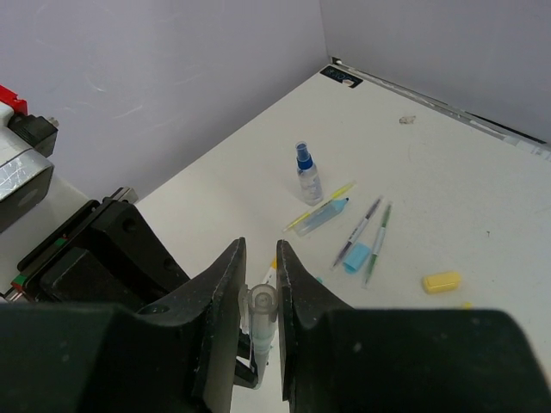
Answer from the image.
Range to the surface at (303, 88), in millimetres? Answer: Around 772 millimetres
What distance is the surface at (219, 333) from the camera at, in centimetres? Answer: Around 8.4 centimetres
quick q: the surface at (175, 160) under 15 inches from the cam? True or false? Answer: False
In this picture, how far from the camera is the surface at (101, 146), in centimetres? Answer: Around 63.2 centimetres
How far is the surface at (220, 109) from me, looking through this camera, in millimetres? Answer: Around 743 millimetres
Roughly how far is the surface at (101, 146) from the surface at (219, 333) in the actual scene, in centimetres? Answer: Around 65.0 centimetres
